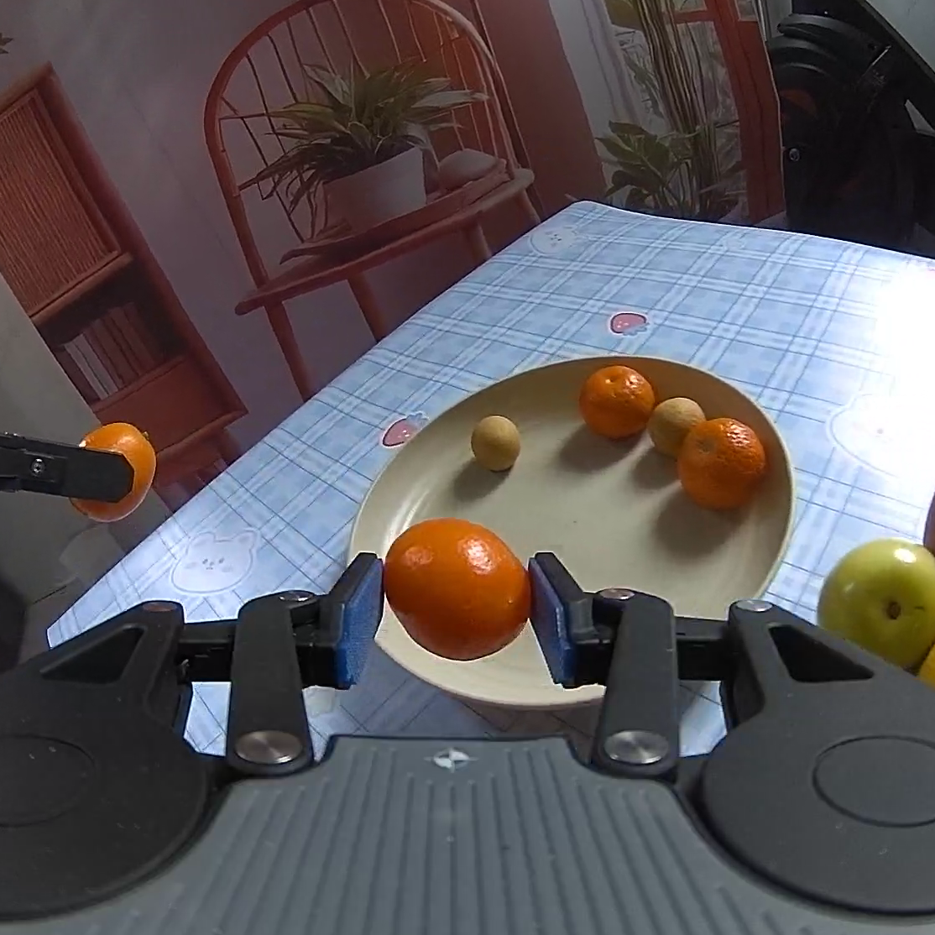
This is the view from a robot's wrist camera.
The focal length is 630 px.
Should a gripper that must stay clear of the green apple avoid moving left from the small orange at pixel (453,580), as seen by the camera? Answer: no
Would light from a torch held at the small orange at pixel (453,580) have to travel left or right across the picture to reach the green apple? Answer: right
